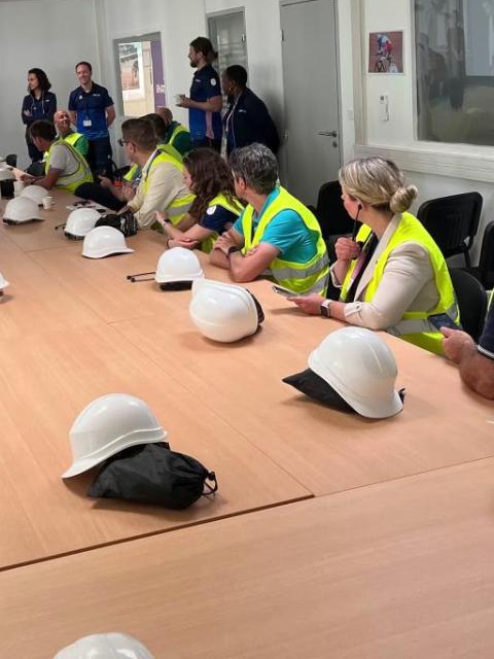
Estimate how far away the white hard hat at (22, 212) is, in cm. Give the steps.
Edges: (3, 211), (41, 211)
True size ≈ 25.6 cm
Apparent size = 41 - 3 = 38 px
Focal length ≈ 970 px
Distance = focal length · true size / apparent size = 970 · 25.6 / 38 = 653.5 cm
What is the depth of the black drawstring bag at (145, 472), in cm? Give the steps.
Edges: (96, 473), (217, 489)
True size ≈ 28.0 cm
Apparent size = √((217 - 96)² + (489 - 473)²) = 122 px
Distance = focal length · true size / apparent size = 970 · 28.0 / 122 = 222.6 cm
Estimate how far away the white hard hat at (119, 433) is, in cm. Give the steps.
Edges: (61, 475), (166, 433)
True size ≈ 27.7 cm
Apparent size = √((166 - 61)² + (475 - 433)²) = 113 px
Distance = focal length · true size / apparent size = 970 · 27.7 / 113 = 237.8 cm
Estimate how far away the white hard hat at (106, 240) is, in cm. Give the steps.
Edges: (81, 252), (127, 243)
True size ≈ 25.2 cm
Apparent size = √((127 - 81)² + (252 - 243)²) = 47 px
Distance = focal length · true size / apparent size = 970 · 25.2 / 47 = 520.1 cm
